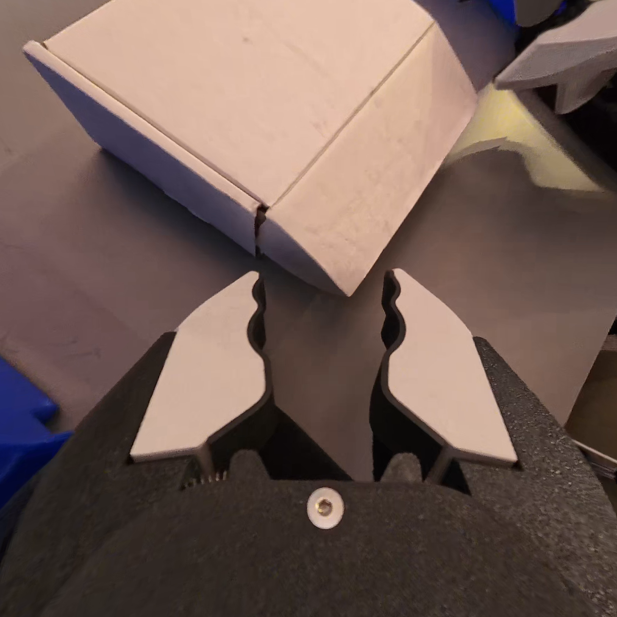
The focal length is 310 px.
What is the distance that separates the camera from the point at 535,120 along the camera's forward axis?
0.23 m

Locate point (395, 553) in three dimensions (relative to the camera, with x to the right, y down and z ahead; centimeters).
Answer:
(1.3, 3.6, 4.6)

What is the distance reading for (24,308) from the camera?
148mm

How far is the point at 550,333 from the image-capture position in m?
0.20

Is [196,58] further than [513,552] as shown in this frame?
Yes

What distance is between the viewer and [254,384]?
7.7 cm

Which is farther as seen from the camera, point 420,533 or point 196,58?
point 196,58

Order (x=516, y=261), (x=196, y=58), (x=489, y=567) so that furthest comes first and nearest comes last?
(x=516, y=261) → (x=196, y=58) → (x=489, y=567)

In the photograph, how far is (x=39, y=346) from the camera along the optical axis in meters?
0.15

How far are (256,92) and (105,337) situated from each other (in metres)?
0.13

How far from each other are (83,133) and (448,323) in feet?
0.67

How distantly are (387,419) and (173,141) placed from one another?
0.405 feet

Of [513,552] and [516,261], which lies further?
[516,261]

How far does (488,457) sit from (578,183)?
0.28m

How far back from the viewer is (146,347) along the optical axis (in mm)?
154

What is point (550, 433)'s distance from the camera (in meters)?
0.06

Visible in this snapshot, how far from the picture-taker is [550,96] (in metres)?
0.23

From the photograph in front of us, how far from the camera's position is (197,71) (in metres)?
0.12

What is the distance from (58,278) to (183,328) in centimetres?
10.1

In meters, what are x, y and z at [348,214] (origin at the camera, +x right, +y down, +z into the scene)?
(0.018, -0.042, 0.132)

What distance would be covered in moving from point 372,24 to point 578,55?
0.10 metres

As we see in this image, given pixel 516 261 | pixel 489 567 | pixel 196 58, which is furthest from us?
pixel 516 261

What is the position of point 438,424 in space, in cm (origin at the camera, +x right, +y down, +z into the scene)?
(2.9, 2.5, 6.6)
